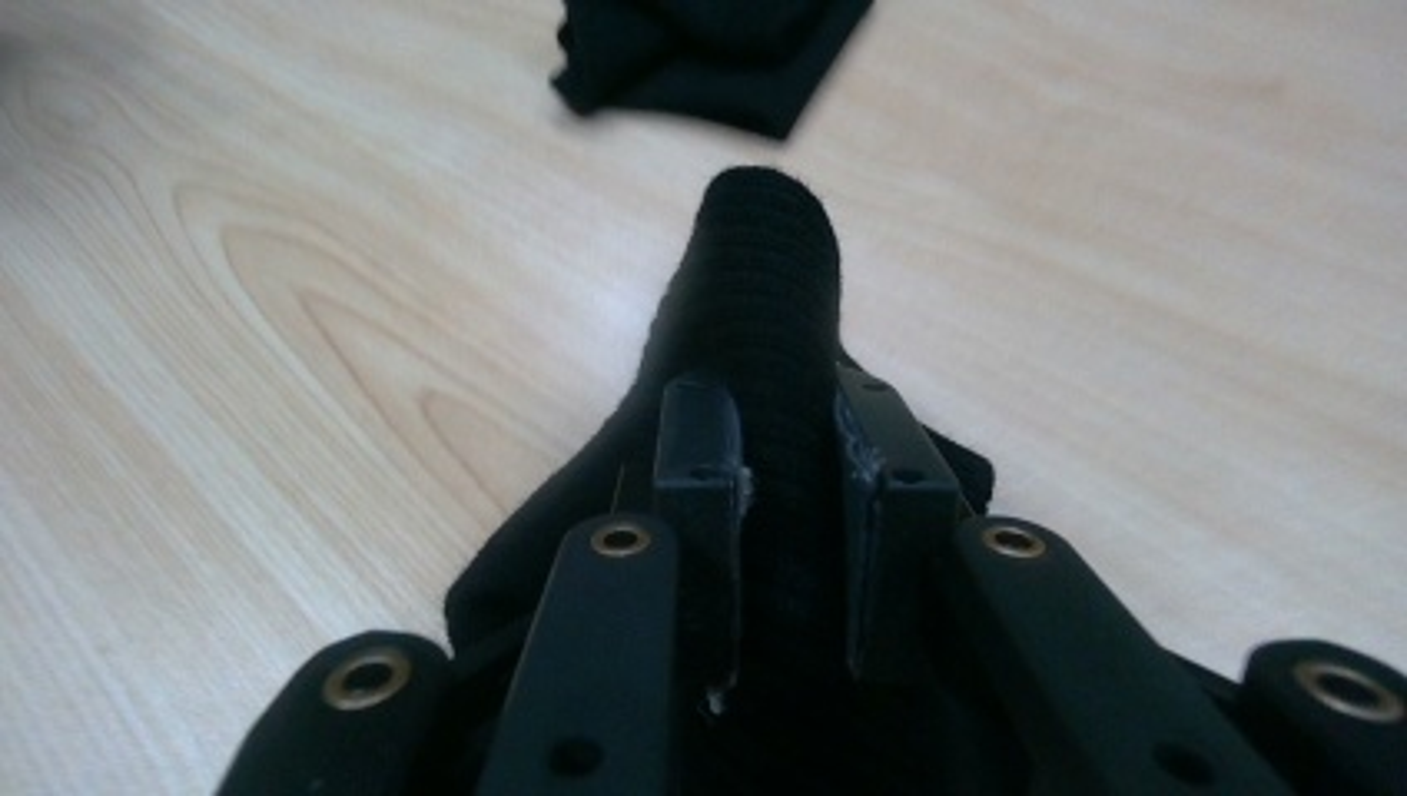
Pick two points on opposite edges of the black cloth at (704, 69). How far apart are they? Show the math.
True size ≈ 7.8 cm
Endpoints: (565, 69), (827, 69)
Size in the image = 827 - 565 = 262 px
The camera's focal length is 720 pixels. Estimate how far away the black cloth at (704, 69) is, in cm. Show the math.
Depth = focal length × true size / size in the image = 720 × 7.8 / 262 = 21.4 cm
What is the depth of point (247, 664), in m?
0.13
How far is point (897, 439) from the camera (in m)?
0.08
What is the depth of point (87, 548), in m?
0.15
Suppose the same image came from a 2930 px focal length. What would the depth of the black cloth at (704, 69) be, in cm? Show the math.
Depth = focal length × true size / size in the image = 2930 × 7.8 / 262 = 87.2 cm
